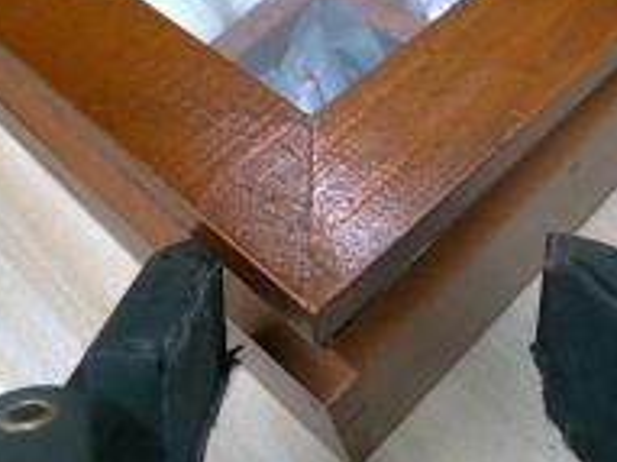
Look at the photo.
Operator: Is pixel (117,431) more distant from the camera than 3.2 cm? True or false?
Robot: true
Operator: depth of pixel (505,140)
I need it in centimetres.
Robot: Its depth is about 8.6 cm.
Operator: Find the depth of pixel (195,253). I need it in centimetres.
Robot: Pixel (195,253) sits about 8.8 cm away.
